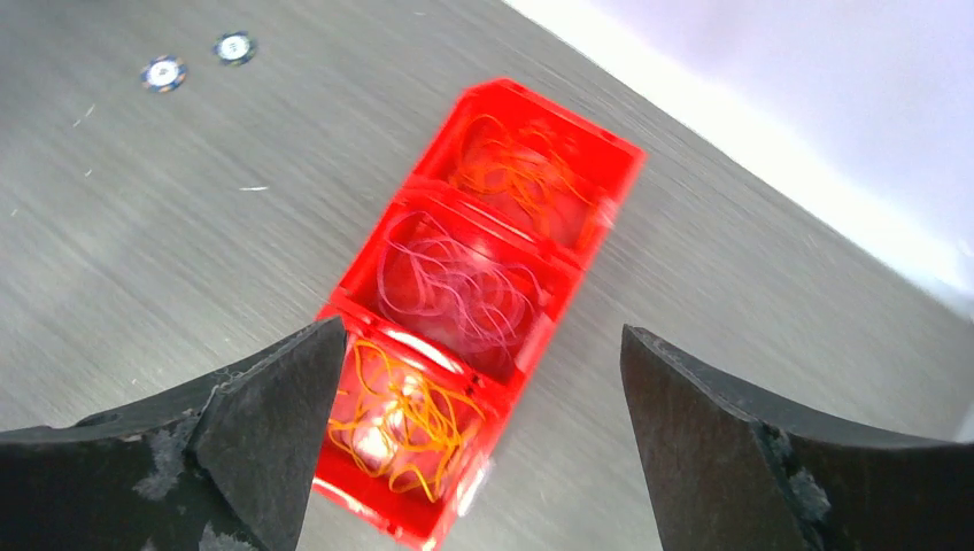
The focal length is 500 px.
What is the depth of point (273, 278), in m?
0.46
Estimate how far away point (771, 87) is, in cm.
45.8
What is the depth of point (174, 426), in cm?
7.1
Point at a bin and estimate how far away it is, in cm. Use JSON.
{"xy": [540, 333], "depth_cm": 38.1}
